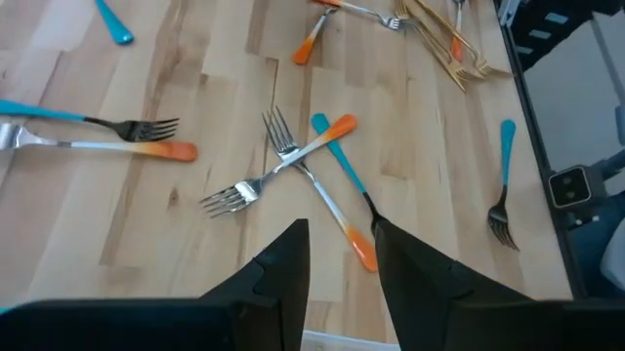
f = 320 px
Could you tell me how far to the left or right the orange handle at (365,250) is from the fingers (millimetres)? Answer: 41 millimetres to the right to line up with the orange handle at (365,250).
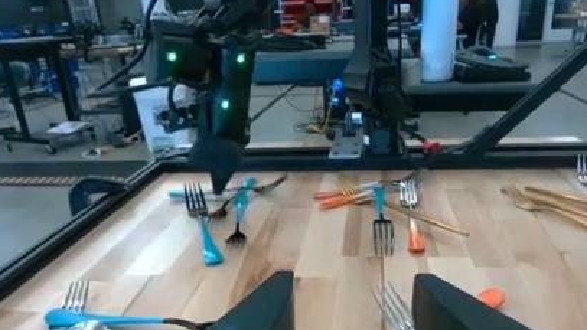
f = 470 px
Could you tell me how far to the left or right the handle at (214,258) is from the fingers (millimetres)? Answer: 115 millimetres to the left to line up with the handle at (214,258).
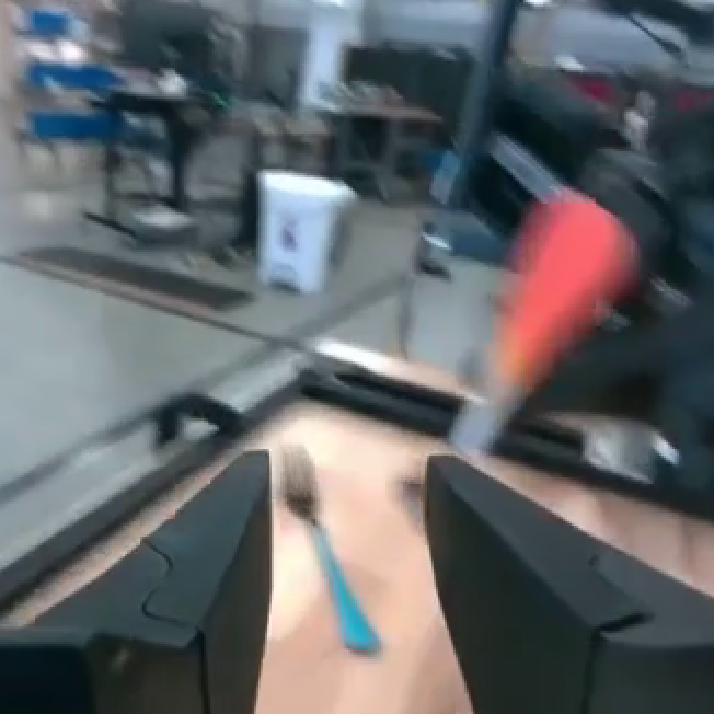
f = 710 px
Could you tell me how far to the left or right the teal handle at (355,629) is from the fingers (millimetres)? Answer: 30 millimetres to the right to line up with the teal handle at (355,629).
